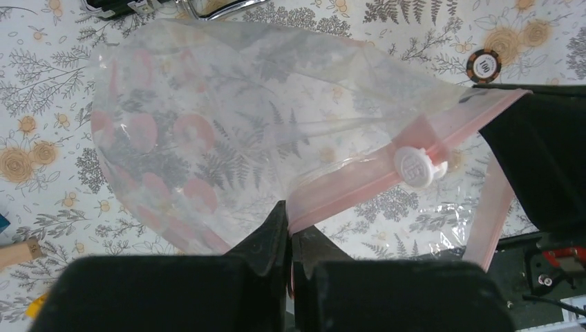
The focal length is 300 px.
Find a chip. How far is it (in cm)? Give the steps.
Position in the image: (483, 66)
Endpoints: (466, 66), (501, 66)
Size in pixels = 501 - 466 = 35 px
Real size ≈ 4.1 cm
Depth = focal length × real size / size in pixels = 300 × 4.1 / 35 = 35.1 cm
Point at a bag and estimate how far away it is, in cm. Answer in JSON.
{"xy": [253, 114], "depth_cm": 36.0}
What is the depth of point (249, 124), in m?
0.361
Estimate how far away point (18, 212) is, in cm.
38.3
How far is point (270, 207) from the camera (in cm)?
37.3
